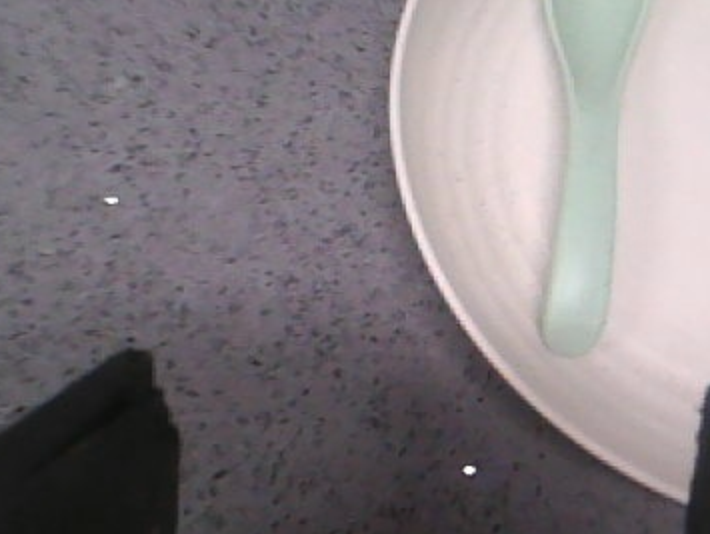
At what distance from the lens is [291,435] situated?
0.867 feet

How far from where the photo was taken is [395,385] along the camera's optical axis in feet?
0.882

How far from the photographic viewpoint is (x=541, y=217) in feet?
0.938

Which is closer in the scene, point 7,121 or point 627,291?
point 627,291

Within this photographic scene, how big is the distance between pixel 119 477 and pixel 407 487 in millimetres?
168

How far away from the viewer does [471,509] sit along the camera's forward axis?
25.7 centimetres

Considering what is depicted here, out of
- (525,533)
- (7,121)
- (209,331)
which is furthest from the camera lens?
(7,121)

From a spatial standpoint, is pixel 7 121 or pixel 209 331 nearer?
pixel 209 331

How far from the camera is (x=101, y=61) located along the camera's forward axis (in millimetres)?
305

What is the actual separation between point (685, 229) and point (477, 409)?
83mm

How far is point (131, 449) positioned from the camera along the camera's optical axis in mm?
101

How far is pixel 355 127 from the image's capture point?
297 millimetres

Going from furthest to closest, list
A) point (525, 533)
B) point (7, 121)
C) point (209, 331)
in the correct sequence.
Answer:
point (7, 121)
point (209, 331)
point (525, 533)

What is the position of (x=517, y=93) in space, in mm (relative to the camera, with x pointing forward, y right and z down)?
(297, 50, -54)

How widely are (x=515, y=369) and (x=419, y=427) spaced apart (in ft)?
0.120

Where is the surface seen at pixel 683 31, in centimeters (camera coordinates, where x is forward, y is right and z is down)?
(30.7, 10.6, -7.7)

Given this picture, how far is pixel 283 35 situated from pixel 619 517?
174 millimetres

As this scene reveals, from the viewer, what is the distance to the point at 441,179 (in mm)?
270

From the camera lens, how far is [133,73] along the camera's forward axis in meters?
0.304

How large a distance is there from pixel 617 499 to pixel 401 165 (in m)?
0.104

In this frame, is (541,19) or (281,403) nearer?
(281,403)

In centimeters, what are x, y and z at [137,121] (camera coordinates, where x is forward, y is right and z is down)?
(29.8, -6.4, -4.4)

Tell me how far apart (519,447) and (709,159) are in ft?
0.352
